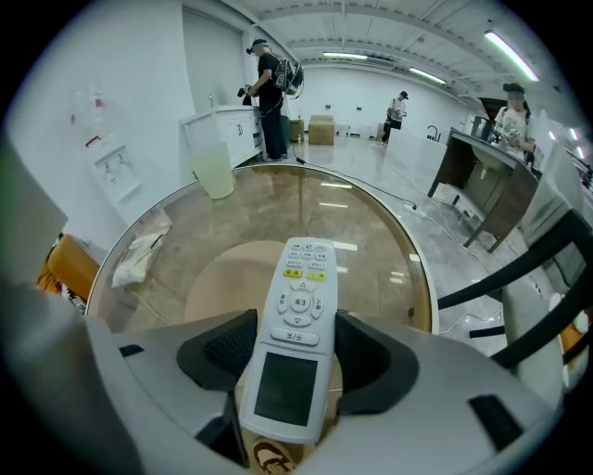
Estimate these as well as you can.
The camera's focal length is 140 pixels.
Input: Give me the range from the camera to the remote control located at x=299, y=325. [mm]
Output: 88mm
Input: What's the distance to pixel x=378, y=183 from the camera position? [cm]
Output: 133.6cm
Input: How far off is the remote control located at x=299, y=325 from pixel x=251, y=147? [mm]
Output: 2055mm
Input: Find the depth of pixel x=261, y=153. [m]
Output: 1.951m
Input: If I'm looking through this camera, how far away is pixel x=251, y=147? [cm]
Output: 156.2cm
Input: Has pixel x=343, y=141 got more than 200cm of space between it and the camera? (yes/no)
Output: yes
